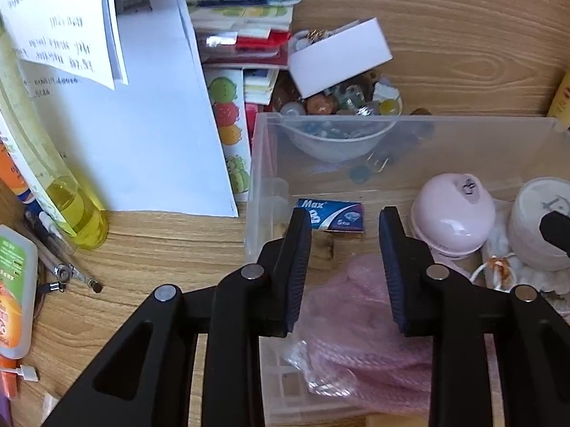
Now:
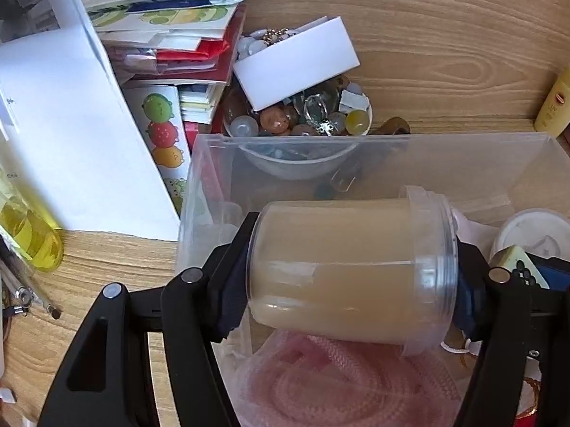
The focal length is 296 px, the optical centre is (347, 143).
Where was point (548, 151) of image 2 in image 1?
[558, 134]
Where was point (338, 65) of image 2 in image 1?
[374, 59]
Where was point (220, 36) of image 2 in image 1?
[287, 28]
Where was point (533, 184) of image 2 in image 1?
[545, 166]
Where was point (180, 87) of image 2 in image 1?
[245, 72]
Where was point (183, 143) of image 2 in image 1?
[242, 121]
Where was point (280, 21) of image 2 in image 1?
[319, 23]
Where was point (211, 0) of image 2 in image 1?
[269, 2]
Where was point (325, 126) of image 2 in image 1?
[363, 111]
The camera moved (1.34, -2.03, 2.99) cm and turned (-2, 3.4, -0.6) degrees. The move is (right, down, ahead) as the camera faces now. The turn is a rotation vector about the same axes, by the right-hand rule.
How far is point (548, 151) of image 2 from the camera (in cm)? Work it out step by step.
In image 1: (558, 134)
Lens distortion: too large to triangulate
Estimated depth ~ 19.9 cm
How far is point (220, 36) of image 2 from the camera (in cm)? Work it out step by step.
In image 1: (287, 28)
Lens distortion: too large to triangulate
Estimated depth ~ 10.7 cm
